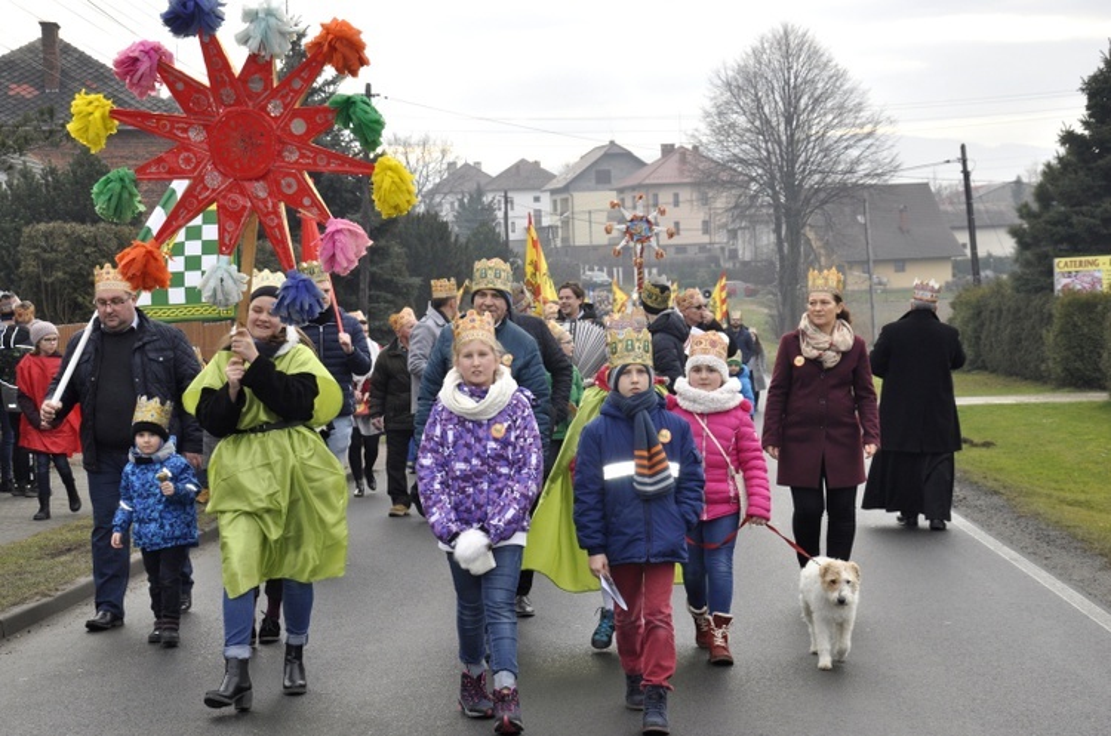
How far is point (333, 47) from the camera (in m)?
8.055
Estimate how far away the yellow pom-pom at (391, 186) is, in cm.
806.2
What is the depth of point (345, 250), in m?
7.844
